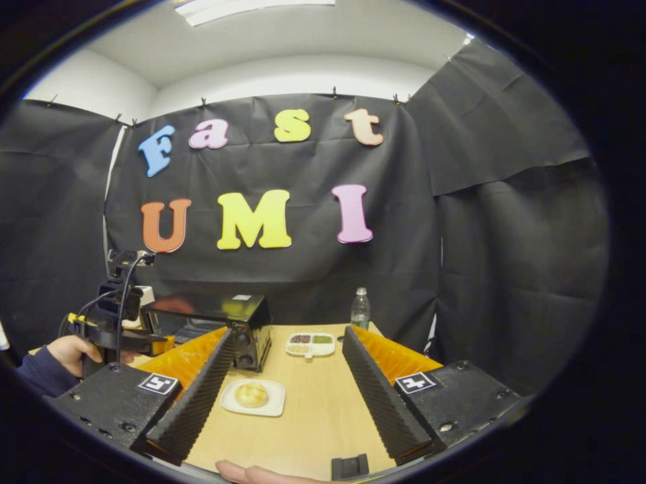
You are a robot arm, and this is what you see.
The 3D distance between pixel (245, 327) and pixel (114, 239) comes to 110.8 centimetres.
The picture puts pixel (189, 107) at a depth of 92.5 centimetres.
Pixel (161, 300) has a depth from the camera of 51.7 centimetres.
The 3D distance between pixel (381, 144) and pixel (435, 132) comes to 33.3 centimetres.
